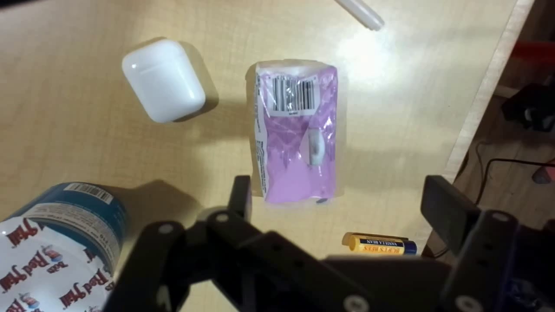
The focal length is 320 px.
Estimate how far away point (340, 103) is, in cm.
27.3
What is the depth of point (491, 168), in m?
1.284
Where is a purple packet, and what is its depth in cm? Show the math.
Location: (298, 138)
Opposite edges: (296, 60), (296, 201)
Apparent size = 201 - 60 = 141 px
Real size ~ 11.4 cm
Distance from the camera = focal length * real size / apparent size = 320 * 11.4 / 141 = 25.9 cm
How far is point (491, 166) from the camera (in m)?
1.282
